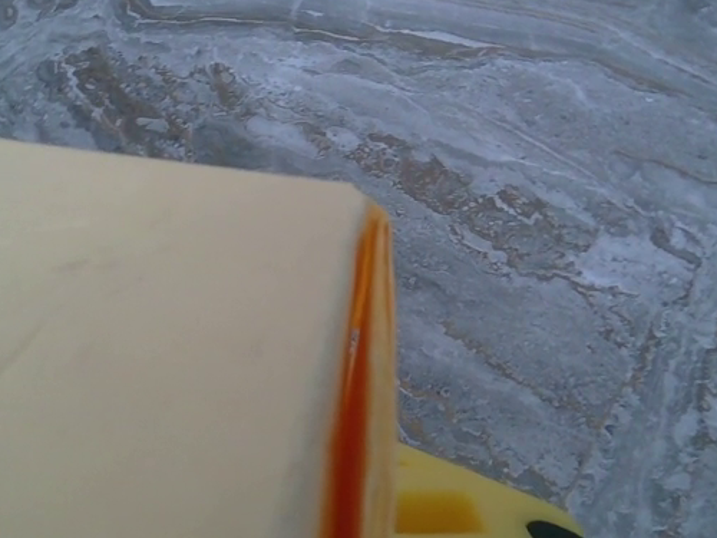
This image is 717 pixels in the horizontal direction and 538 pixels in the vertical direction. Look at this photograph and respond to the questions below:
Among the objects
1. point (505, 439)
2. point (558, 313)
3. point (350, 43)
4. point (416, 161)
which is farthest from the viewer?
point (350, 43)

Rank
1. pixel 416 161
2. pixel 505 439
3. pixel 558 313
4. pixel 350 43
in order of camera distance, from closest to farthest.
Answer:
1. pixel 505 439
2. pixel 558 313
3. pixel 416 161
4. pixel 350 43

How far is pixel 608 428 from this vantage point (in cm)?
23.3

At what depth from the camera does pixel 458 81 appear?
0.991 feet

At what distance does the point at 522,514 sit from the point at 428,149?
23.1 centimetres

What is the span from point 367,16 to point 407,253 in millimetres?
151

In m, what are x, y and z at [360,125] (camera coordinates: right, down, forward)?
(0.001, -0.073, 0.282)

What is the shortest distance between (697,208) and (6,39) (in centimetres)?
36.5

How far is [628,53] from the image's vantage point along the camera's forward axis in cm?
32.7

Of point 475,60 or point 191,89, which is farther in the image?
point 475,60

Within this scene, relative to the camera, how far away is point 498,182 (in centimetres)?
27.7

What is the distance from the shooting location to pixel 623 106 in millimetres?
308

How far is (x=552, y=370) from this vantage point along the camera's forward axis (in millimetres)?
240

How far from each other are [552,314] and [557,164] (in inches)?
3.24

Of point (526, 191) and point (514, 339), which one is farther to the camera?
point (526, 191)

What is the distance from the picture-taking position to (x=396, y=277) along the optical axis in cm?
25.0

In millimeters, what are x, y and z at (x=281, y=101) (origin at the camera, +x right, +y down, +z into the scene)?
(-39, -86, 282)

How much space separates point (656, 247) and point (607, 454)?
103 millimetres

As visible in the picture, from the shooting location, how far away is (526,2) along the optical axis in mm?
336

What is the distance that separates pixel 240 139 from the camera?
27.0cm

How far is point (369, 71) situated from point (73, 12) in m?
0.165

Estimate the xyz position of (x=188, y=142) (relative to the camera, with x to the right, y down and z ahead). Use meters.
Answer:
(-0.082, -0.061, 0.265)
